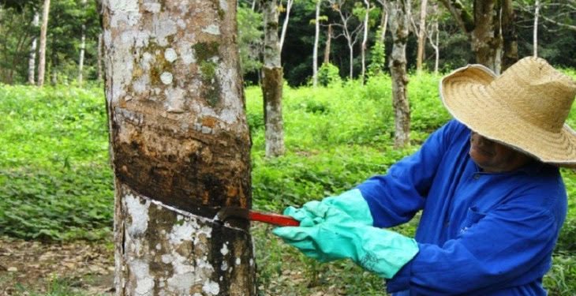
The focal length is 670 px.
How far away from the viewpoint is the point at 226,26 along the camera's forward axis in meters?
2.04

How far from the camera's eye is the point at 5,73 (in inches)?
1300

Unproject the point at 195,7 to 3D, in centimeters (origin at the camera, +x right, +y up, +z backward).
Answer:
(-27, 41, -197)

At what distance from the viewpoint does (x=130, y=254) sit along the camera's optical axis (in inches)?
79.6

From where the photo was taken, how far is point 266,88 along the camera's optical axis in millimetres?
10680

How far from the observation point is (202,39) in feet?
6.50

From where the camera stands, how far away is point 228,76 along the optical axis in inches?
80.0

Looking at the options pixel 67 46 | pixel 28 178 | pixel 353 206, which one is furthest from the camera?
pixel 67 46

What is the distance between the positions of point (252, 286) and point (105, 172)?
7125mm

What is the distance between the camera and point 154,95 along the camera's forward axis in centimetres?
196

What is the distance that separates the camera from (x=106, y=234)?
623 centimetres

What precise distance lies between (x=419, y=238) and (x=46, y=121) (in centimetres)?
1540

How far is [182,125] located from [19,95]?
1958cm

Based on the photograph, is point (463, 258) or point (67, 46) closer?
point (463, 258)

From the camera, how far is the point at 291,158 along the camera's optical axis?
10.0 m

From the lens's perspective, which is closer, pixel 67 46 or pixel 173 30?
pixel 173 30

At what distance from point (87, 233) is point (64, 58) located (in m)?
29.3

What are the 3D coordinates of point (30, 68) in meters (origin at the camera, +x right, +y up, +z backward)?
(-11.17, 3.46, -29.17)

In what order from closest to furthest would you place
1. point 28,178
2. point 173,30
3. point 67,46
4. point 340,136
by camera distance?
point 173,30
point 28,178
point 340,136
point 67,46

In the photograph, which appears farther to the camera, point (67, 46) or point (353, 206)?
point (67, 46)

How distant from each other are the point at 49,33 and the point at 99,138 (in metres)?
17.9

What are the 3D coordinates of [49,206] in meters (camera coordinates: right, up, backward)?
(-2.38, -0.58, -6.70)

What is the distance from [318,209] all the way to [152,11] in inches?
32.6
